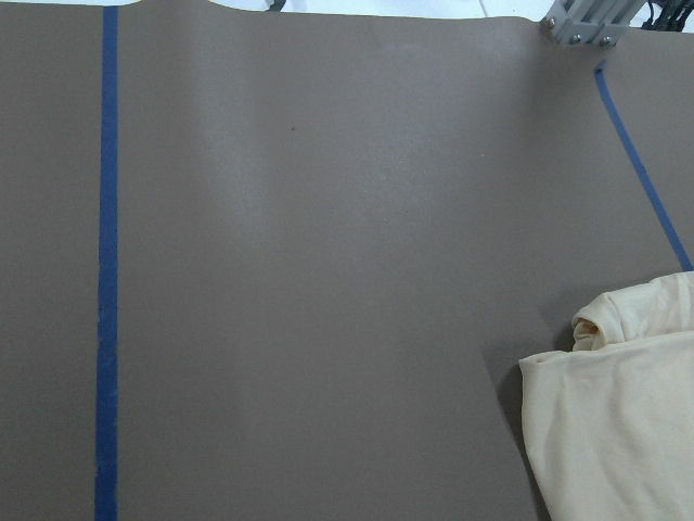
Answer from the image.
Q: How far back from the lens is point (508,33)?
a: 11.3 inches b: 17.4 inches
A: b
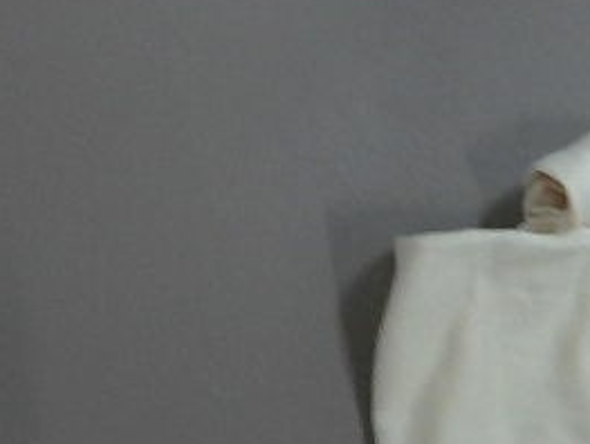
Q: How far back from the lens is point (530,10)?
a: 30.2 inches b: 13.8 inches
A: b
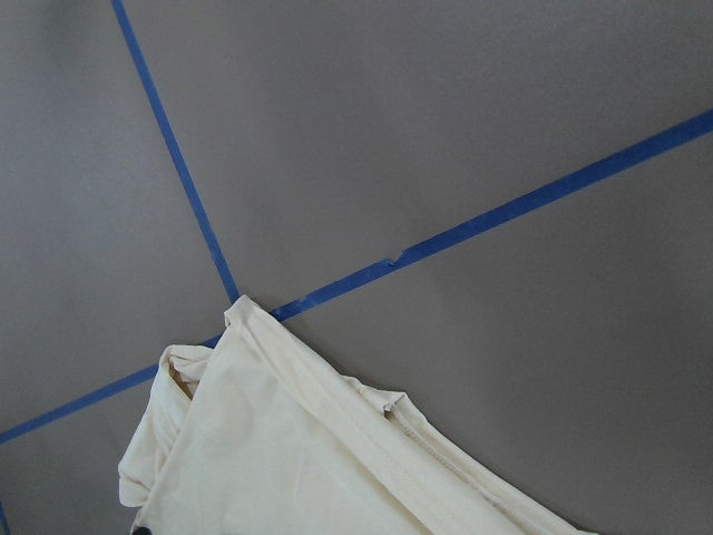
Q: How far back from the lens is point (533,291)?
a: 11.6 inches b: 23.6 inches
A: a
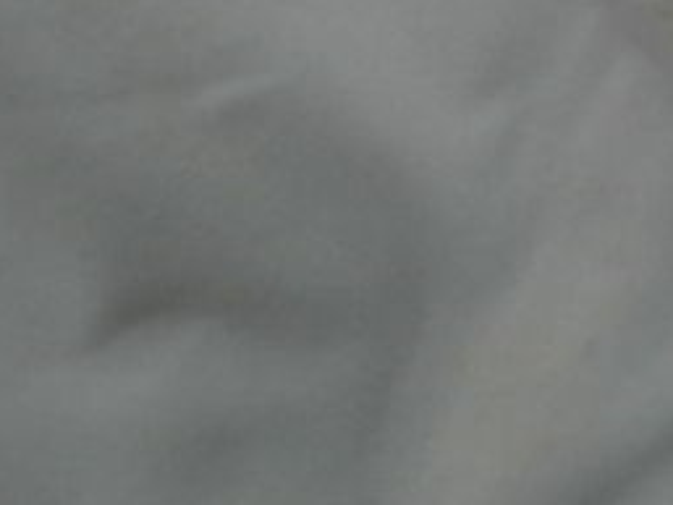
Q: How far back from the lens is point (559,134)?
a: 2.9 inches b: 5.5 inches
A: b
